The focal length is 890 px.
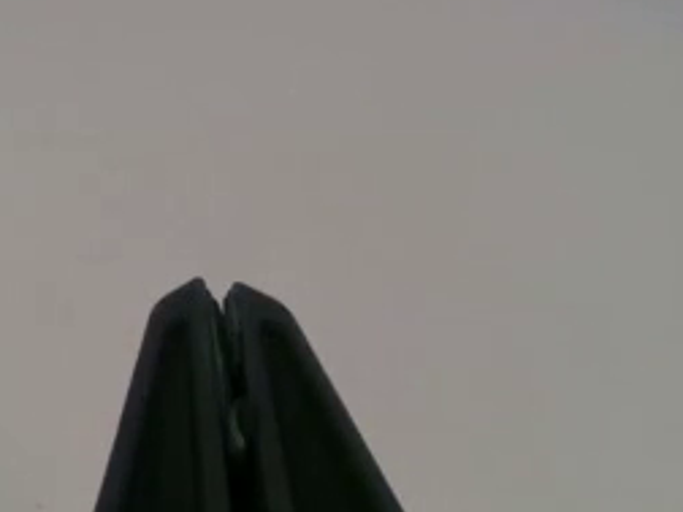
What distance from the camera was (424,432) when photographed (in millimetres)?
337

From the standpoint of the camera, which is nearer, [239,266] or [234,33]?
[239,266]

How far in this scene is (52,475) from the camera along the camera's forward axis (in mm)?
298

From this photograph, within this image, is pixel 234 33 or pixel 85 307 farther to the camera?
pixel 234 33

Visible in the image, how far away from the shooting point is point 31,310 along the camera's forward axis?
35.3 centimetres

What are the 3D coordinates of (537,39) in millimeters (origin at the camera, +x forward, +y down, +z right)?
(563, -125, 109)

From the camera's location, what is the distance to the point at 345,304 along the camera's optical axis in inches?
14.97

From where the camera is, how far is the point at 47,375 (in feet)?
1.083

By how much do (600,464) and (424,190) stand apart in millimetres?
159

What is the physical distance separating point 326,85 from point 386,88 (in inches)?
1.27

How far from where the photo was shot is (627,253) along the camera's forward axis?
427mm

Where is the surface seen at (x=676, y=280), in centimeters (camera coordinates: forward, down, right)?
(41.9, 1.2, 14.0)

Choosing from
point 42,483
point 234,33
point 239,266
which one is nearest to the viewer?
point 42,483

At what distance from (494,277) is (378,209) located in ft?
0.205

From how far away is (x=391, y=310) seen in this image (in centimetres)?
38.1

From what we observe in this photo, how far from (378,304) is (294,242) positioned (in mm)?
49

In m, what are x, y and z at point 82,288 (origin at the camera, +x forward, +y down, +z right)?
(0.366, 0.014, -0.111)

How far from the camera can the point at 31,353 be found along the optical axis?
0.337 meters

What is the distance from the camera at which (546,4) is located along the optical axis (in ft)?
1.951

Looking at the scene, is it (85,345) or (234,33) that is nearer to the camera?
(85,345)

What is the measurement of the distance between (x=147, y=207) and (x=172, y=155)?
1.58 inches

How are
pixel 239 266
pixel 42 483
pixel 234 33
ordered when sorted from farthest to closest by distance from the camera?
pixel 234 33
pixel 239 266
pixel 42 483

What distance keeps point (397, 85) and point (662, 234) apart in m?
0.157
